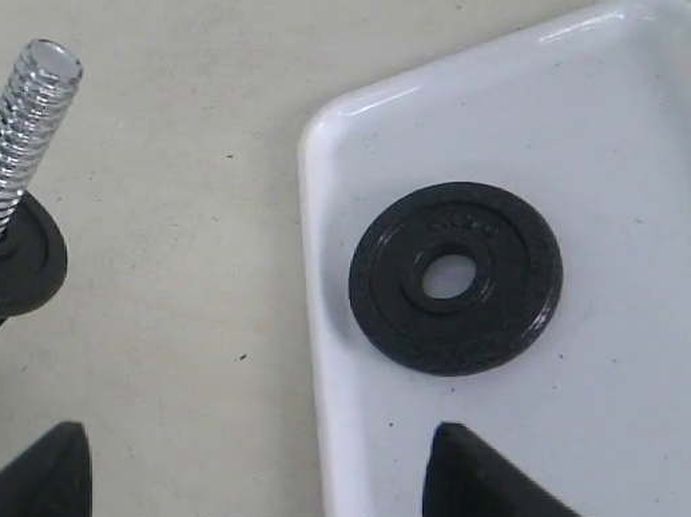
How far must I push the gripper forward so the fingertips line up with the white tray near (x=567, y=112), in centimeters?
22 centimeters
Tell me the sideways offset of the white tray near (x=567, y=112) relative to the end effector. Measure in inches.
6 inches right
